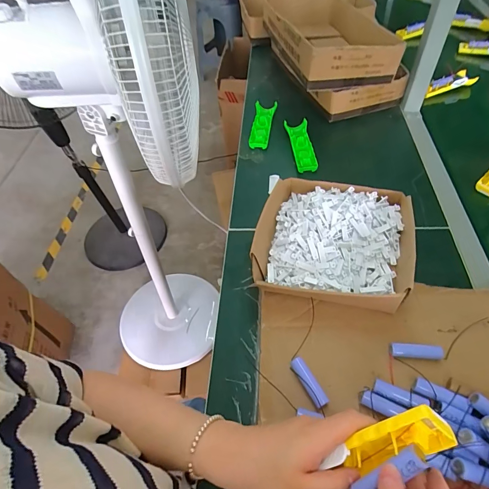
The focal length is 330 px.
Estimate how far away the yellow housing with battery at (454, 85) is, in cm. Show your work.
Opposite edges: (425, 94), (478, 78)
True size ≈ 15.1 cm
Apparent size = √((478 − 425)² + (94 − 78)²) = 55 px
Distance from the camera = focal length × true size / apparent size = 330 × 15.1 / 55 = 90.6 cm
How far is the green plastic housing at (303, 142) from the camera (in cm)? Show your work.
Opposite edges: (286, 121), (299, 173)
True size ≈ 12.1 cm
Apparent size = √((299 − 286)² + (173 − 121)²) = 54 px
Distance from the camera = focal length × true size / apparent size = 330 × 12.1 / 54 = 73.9 cm
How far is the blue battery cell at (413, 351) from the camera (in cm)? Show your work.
Opposite edges: (389, 350), (444, 353)
True size ≈ 7.4 cm
Apparent size = √((444 − 389)² + (353 − 350)²) = 55 px
Distance from the camera = focal length × true size / apparent size = 330 × 7.4 / 55 = 44.4 cm
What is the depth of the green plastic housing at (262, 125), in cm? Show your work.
Opposite edges: (275, 101), (265, 149)
True size ≈ 11.8 cm
Apparent size = √((275 − 265)² + (149 − 101)²) = 49 px
Distance from the camera = focal length × true size / apparent size = 330 × 11.8 / 49 = 79.5 cm
